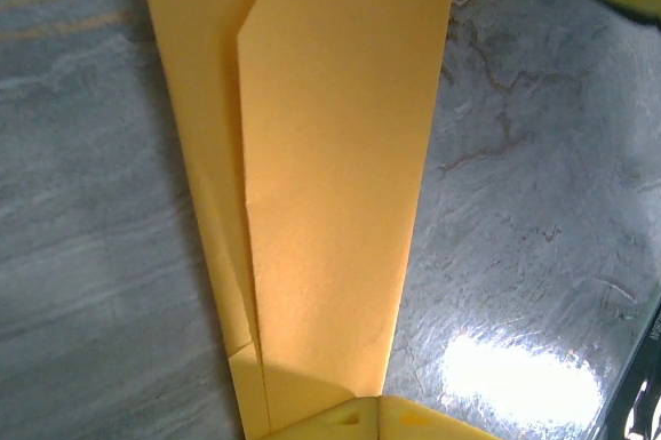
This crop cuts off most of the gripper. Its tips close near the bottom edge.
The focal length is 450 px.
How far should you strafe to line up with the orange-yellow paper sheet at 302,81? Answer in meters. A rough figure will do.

Left by 0.01m.

